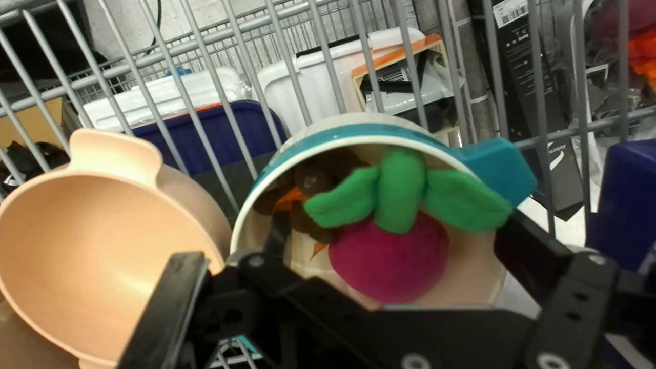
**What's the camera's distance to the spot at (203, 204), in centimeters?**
19.0 centimeters

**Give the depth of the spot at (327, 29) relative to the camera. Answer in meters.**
0.775 meters

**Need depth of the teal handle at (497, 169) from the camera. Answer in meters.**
0.150 meters

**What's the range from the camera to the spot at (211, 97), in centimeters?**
60.7 centimeters

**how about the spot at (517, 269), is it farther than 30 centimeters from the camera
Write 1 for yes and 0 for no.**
0

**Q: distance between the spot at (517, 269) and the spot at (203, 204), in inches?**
5.7 inches

